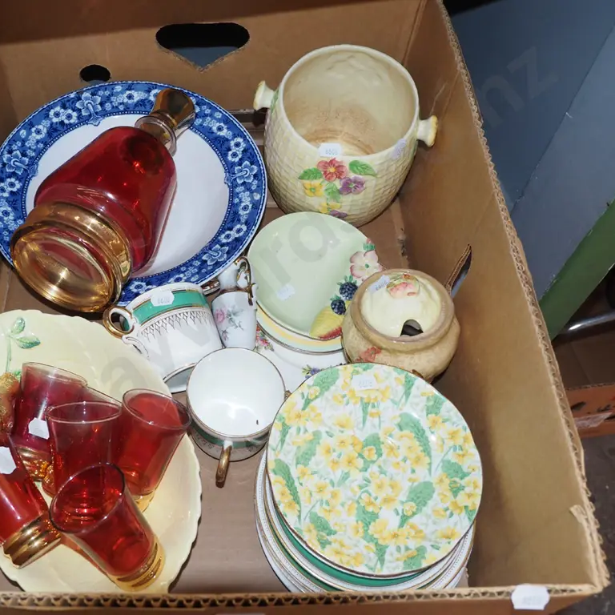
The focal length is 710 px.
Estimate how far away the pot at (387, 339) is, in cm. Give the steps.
Edge pixels: (341, 328), (461, 328)
Physical size ≈ 10.3 cm
Apparent size = 461 - 341 = 120 px
Distance = focal length * physical size / apparent size = 710 * 10.3 / 120 = 60.9 cm
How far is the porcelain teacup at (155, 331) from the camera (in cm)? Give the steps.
Edge pixels: (104, 311), (185, 390)
Physical size ≈ 9.2 cm
Apparent size = sqrt((185 - 104)^2 + (390 - 311)^2) = 113 px
Distance = focal length * physical size / apparent size = 710 * 9.2 / 113 = 57.8 cm
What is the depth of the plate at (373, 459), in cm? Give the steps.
Edge pixels: (267, 471), (482, 471)
Physical size ≈ 16.5 cm
Apparent size = 482 - 267 = 215 px
Distance = focal length * physical size / apparent size = 710 * 16.5 / 215 = 54.5 cm
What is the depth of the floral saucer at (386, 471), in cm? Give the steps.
Edge pixels: (267, 469), (482, 469)
Physical size ≈ 16.5 cm
Apparent size = 482 - 267 = 215 px
Distance = focal length * physical size / apparent size = 710 * 16.5 / 215 = 54.5 cm
